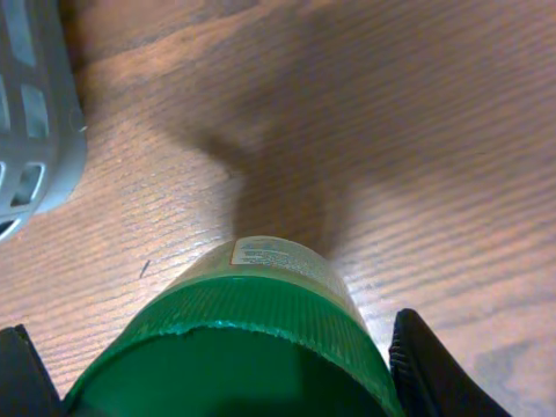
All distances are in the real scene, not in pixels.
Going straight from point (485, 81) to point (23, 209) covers 8.1 in.
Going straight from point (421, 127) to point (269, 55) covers 3.1 in.
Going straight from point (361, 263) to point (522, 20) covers 5.1 in.
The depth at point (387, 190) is 7.1 in.
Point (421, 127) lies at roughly 6.9 in from the camera.
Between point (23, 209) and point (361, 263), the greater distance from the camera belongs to point (361, 263).
